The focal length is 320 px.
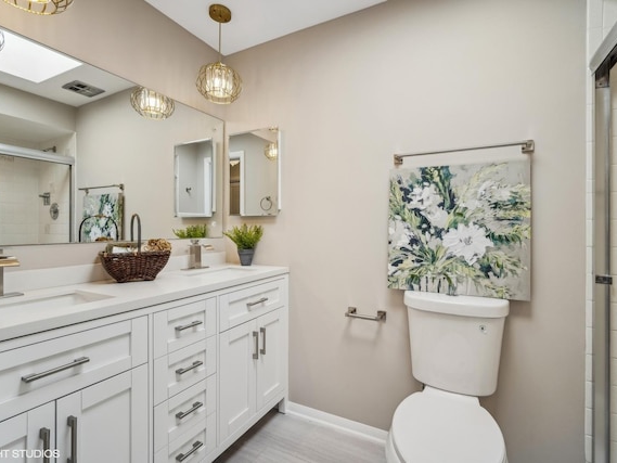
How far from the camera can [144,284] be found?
1468mm

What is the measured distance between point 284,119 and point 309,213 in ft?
2.11

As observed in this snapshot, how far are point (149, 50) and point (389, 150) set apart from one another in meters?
1.48

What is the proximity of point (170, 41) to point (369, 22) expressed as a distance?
120 centimetres

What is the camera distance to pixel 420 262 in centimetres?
162

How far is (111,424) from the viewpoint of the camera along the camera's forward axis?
1065 mm

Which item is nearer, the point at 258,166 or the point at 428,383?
the point at 428,383

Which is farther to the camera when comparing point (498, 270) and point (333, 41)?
point (333, 41)

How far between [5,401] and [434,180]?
5.70 feet

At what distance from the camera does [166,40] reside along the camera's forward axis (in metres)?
1.96

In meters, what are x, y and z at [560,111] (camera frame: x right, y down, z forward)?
(1.10, -0.52, 1.36)

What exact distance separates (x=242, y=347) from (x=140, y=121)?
1.34 metres

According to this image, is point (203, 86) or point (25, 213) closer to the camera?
point (25, 213)

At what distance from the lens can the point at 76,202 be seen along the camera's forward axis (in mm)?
1510

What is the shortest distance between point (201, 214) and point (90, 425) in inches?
53.3

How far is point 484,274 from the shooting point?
1.47 m

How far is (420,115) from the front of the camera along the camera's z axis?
166 centimetres

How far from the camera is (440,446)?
1.03 metres

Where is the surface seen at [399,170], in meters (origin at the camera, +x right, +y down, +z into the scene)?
(0.49, -0.32, 1.68)

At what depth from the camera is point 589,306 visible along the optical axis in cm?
129

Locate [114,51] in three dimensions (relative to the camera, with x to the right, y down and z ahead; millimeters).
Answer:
(-998, -929, 1679)
